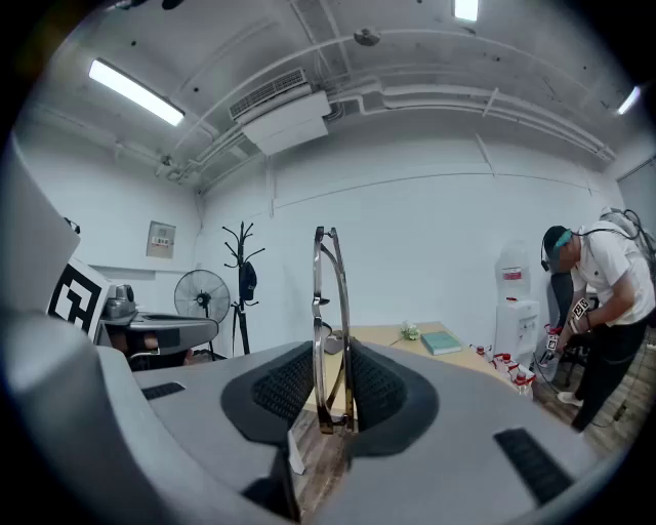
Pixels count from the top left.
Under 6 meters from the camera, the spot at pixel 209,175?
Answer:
yes
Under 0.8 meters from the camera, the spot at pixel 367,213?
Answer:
no
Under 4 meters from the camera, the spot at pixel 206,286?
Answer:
yes
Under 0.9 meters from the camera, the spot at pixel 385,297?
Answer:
no
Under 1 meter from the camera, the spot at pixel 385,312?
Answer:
no
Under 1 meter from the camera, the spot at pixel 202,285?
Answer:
no
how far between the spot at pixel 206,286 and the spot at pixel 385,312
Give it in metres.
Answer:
2.64 meters
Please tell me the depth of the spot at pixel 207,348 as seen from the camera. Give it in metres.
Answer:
2.23 meters
